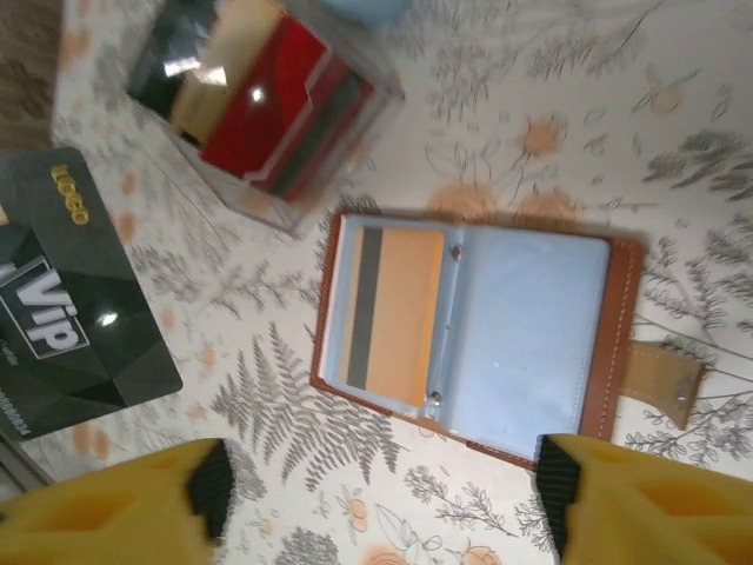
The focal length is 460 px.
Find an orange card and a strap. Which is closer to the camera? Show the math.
Orange card: pixel (394, 312), depth ≈ 23.1 cm
Strap: pixel (660, 379), depth ≈ 17.5 cm
Compare the depths: 17.5 < 23.1
Answer: strap
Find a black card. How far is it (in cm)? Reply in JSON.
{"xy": [71, 300], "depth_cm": 13.1}
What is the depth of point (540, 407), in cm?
19.2
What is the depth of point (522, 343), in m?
0.196
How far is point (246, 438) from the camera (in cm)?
30.9
